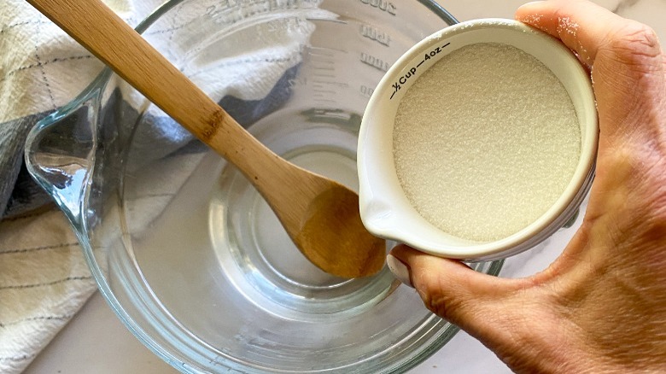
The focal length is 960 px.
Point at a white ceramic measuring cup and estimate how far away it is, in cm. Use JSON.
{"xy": [380, 154], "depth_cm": 34.0}
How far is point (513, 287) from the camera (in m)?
0.315
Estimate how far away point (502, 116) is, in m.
0.330
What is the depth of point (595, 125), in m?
0.304
